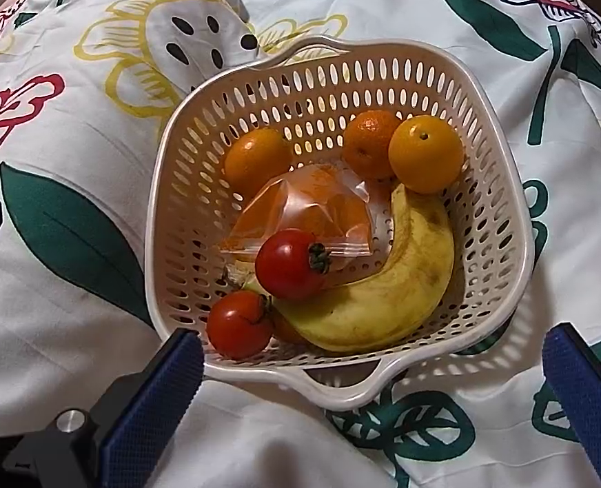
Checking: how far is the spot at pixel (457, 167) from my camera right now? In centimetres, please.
19.2 cm
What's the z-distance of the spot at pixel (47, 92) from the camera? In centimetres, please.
20.9 cm
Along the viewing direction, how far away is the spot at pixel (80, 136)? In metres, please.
0.189 m
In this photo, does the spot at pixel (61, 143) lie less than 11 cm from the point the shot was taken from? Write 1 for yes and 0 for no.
0
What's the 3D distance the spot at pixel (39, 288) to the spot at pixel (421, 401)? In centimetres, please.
15.5 cm
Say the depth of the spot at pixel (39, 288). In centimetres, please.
13.7 cm
